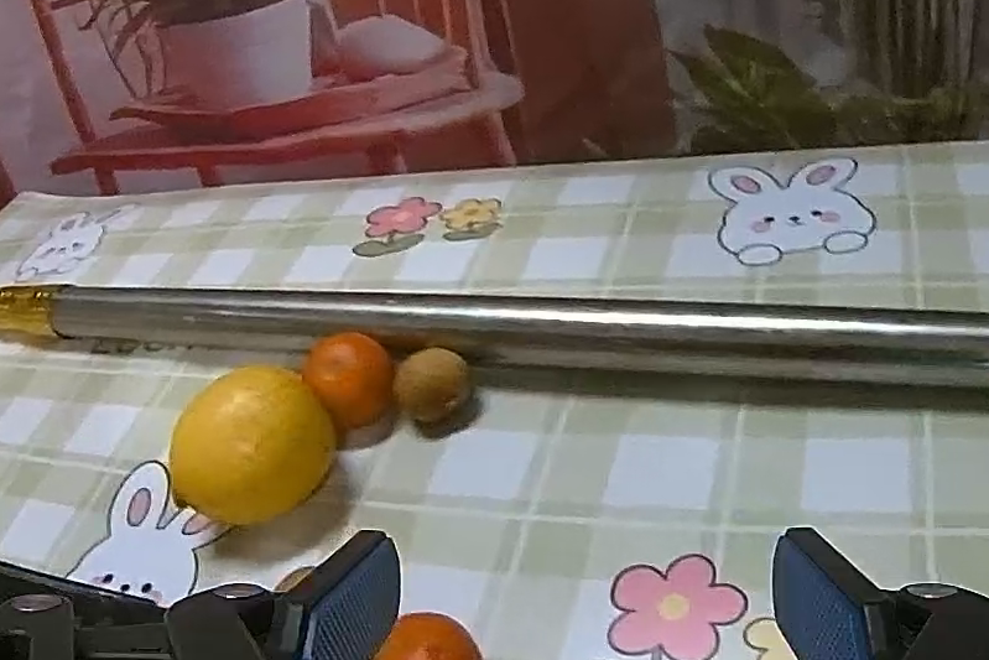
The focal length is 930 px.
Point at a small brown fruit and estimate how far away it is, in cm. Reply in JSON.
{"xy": [432, 383], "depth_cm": 34.8}
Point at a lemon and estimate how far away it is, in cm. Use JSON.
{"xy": [254, 438], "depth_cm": 30.8}
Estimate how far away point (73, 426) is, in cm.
40.1
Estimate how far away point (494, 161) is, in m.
0.731
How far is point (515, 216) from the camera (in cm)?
46.7
